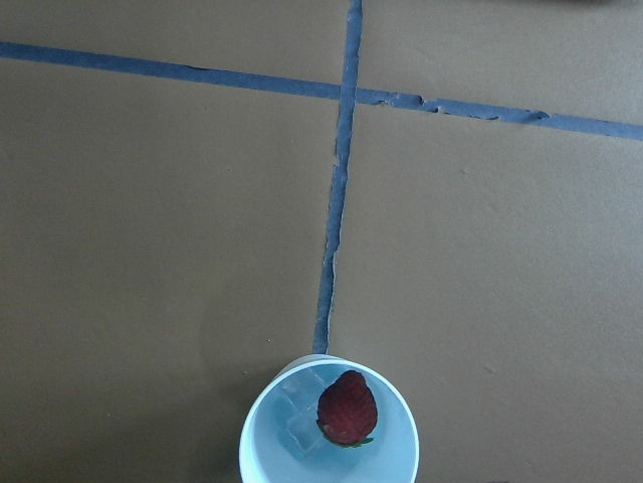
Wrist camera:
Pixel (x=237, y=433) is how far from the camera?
Approximately 27.8 cm.

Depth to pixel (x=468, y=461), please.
Approximately 28.7 cm.

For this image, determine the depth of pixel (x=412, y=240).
Approximately 29.5 cm.

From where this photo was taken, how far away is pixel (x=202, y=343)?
Approximately 28.1 cm.

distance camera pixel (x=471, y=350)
Approximately 29.3 cm.

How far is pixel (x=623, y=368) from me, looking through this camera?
Approximately 29.9 cm.

